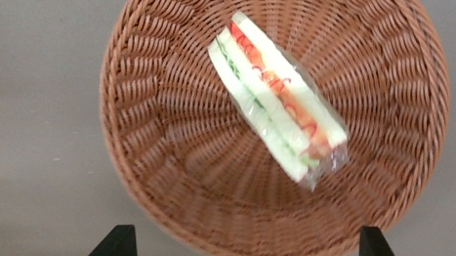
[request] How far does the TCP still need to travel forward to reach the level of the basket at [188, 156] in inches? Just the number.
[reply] 8.1
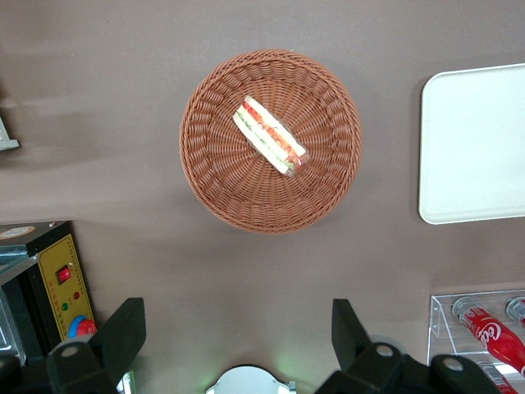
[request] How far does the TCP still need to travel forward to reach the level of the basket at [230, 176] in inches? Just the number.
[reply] 16.5
